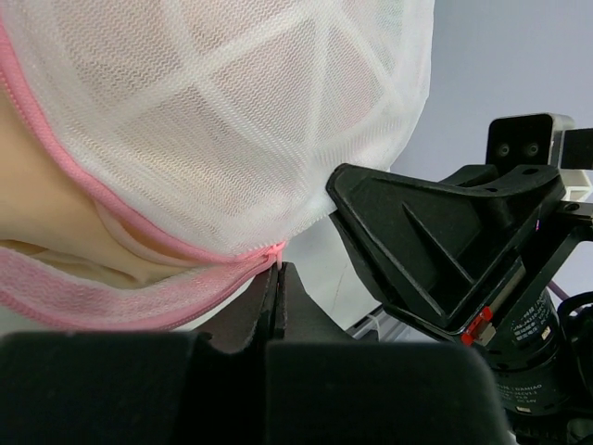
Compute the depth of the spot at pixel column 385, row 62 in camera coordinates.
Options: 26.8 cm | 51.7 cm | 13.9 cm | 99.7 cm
13.9 cm
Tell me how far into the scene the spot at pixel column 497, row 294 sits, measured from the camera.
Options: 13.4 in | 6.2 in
6.2 in
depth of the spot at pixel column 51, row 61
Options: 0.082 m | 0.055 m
0.082 m
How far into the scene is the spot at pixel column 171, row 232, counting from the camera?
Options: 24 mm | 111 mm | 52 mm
111 mm
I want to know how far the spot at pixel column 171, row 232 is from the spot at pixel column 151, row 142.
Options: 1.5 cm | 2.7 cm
2.7 cm
